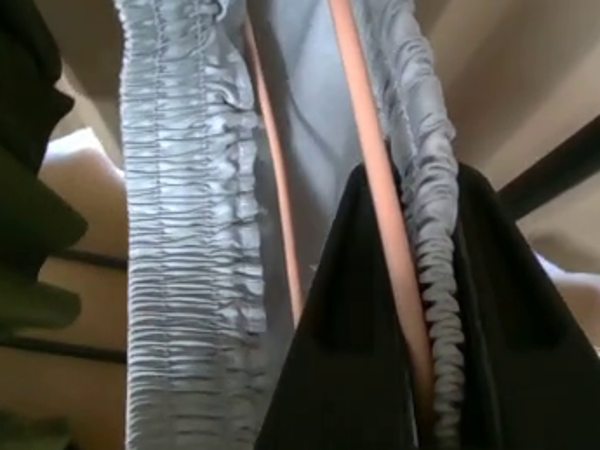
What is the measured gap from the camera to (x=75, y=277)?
1.01 m

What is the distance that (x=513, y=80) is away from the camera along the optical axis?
633mm

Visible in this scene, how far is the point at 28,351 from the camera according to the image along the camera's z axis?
0.98 metres

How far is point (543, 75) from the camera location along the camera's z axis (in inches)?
24.14

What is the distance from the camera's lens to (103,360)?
100.4 centimetres
